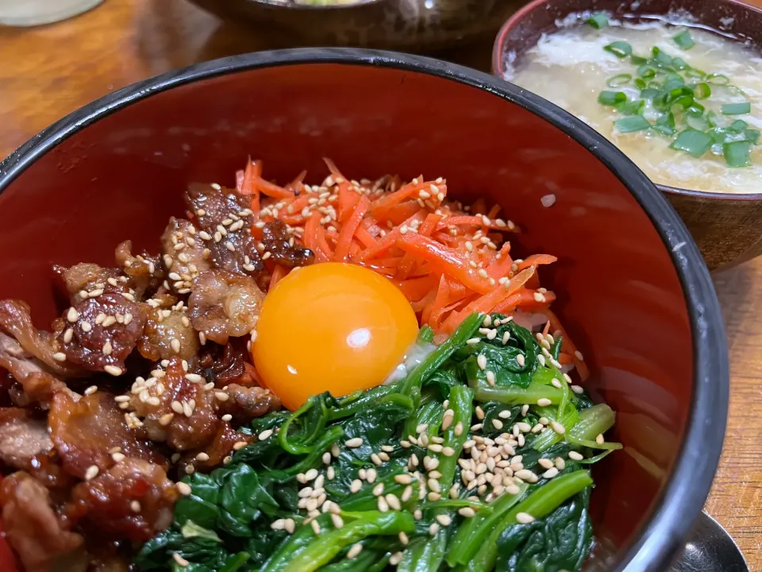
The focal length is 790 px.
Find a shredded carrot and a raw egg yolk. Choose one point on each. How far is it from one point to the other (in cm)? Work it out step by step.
Shredded carrot: at (409, 245), depth ≈ 19.4 cm
Raw egg yolk: at (331, 332), depth ≈ 18.3 cm
Gap across the image ≈ 2.8 cm
Depth gap = 19.4 − 18.3 = 1.1 cm
Total distance = √(gap across the image² + depth gap²) = √(2.8² + 1.1²) = 3.0 cm
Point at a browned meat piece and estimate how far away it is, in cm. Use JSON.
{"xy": [95, 433], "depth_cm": 16.3}
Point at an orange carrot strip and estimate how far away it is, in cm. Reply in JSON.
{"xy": [490, 298], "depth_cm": 19.1}
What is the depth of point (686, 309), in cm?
15.3
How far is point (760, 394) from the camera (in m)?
0.208
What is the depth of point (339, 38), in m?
0.238
